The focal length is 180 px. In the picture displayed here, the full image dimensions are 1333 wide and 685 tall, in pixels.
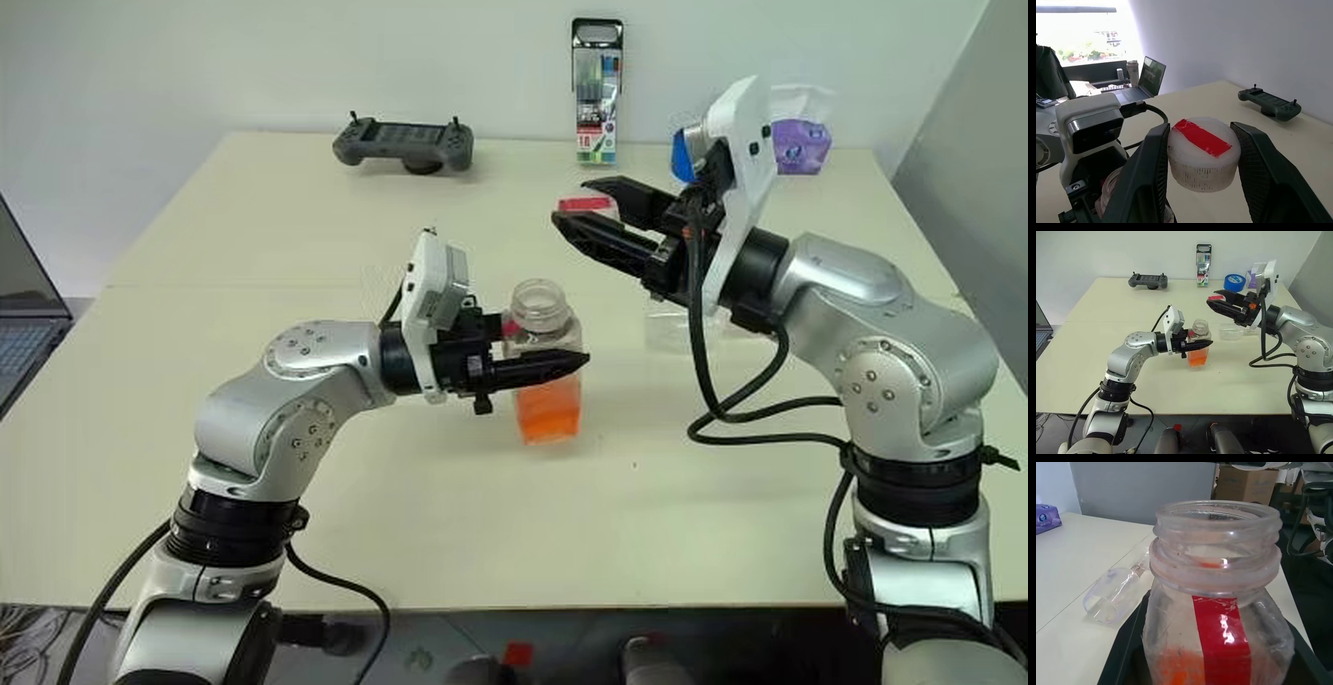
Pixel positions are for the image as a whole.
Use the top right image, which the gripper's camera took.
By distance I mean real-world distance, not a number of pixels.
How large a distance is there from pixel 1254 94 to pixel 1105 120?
616 millimetres

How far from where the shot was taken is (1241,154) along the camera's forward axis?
89 millimetres

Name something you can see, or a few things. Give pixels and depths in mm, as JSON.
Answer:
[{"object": "cap", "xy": [1204, 154], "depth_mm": 82}]

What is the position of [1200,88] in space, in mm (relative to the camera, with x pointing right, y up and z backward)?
(87, 113, -860)

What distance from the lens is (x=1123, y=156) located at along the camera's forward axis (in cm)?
18.4

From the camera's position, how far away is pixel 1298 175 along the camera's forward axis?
62 mm

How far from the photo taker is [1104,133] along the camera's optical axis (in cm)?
15.3

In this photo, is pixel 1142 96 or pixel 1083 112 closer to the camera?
pixel 1083 112

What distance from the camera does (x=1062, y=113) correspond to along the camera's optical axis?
13.3 cm

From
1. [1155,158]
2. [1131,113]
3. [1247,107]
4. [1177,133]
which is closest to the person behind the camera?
[1155,158]

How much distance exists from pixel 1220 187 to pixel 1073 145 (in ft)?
0.387

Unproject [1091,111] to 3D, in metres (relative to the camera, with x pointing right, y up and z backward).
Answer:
(-0.069, 0.001, -0.139)

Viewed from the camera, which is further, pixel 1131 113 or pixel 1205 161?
pixel 1131 113

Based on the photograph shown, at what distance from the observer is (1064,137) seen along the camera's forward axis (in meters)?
0.147

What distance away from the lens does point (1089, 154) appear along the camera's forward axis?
0.552 ft

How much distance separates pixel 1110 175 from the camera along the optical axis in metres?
0.152

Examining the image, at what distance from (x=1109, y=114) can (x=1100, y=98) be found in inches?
0.65
